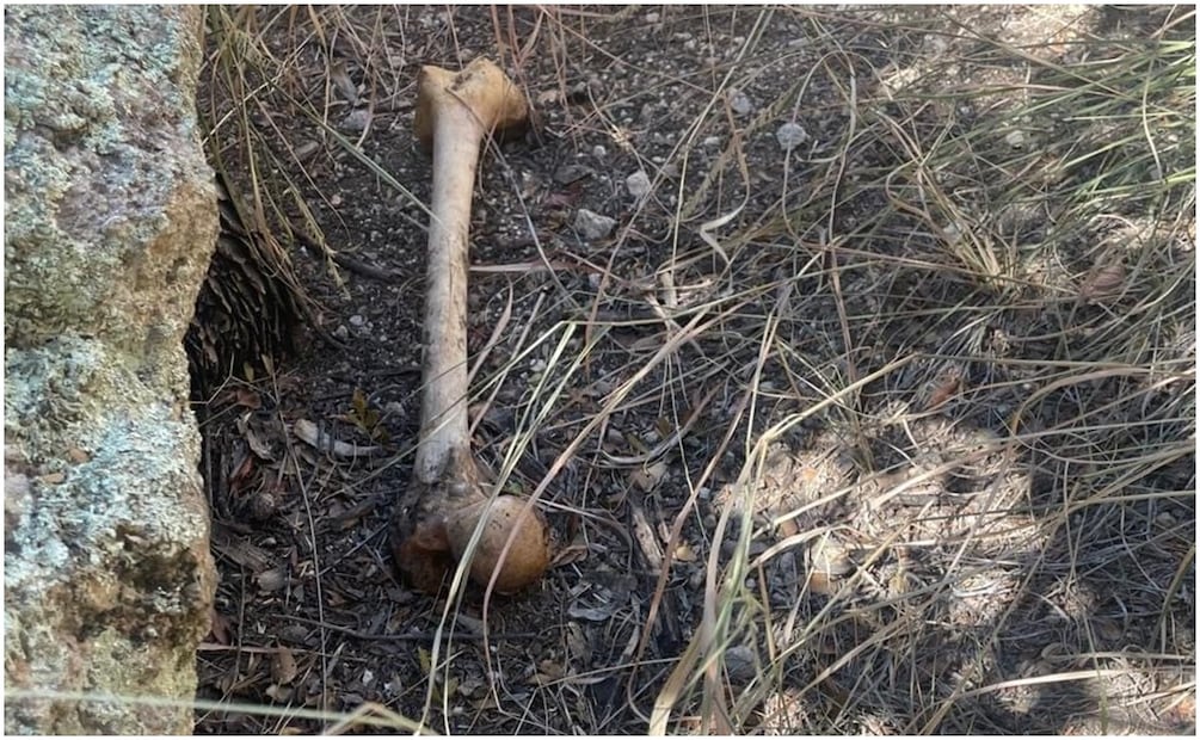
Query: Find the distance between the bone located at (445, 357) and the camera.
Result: About 98 cm
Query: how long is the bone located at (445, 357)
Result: About 28 cm
